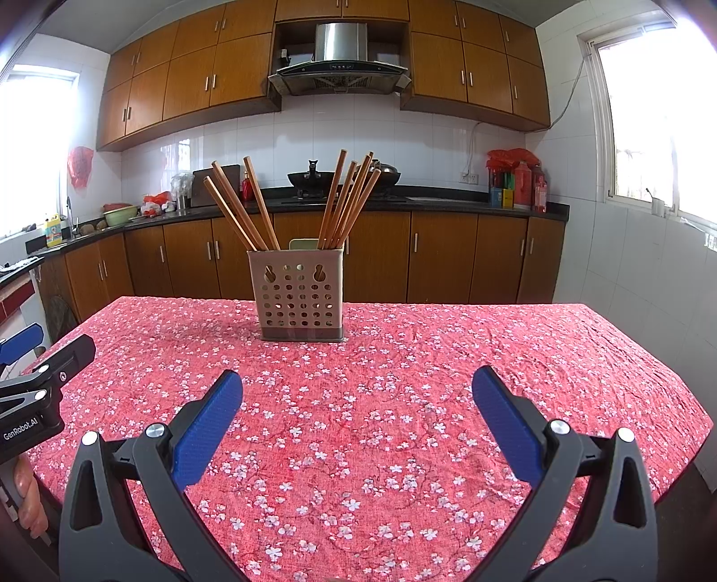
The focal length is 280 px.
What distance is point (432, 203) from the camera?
1.487 meters

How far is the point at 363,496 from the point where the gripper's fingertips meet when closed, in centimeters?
13.9

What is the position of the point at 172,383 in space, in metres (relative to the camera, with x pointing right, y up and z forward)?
(-0.241, -0.121, 0.286)

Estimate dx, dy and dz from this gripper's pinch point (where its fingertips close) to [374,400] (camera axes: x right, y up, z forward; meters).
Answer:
(0.017, -0.086, 0.162)

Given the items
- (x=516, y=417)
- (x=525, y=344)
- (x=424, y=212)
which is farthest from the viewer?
(x=424, y=212)

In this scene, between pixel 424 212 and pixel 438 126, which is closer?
pixel 424 212

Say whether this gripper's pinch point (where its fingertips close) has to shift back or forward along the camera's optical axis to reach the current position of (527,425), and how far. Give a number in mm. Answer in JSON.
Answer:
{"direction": "back", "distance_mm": 65}

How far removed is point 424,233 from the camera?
148.7 centimetres

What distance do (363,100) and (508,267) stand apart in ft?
5.096

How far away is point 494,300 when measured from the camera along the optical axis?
5.460 ft

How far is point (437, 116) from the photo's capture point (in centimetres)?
173.0

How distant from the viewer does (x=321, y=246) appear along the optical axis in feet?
1.159

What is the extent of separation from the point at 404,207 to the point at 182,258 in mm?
1355

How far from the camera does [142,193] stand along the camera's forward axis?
177.3cm

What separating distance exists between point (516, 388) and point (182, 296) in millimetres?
1829

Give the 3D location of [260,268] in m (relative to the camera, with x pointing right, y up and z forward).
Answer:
(-0.133, 0.030, 0.360)

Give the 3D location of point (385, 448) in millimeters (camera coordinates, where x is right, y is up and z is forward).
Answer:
(26, -147, 228)

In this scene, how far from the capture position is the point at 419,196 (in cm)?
194.1

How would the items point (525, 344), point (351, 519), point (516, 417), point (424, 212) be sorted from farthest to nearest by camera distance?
1. point (424, 212)
2. point (525, 344)
3. point (351, 519)
4. point (516, 417)

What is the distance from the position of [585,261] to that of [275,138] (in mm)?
2307

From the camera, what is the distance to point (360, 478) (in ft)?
0.642

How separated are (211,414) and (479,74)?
212.0 cm

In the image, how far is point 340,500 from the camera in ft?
0.573

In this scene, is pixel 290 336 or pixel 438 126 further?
pixel 438 126

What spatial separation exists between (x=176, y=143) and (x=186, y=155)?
171 millimetres

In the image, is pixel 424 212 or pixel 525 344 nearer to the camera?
pixel 525 344

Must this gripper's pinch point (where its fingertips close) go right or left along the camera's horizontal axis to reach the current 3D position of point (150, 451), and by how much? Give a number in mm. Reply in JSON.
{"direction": "left", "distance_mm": 59}
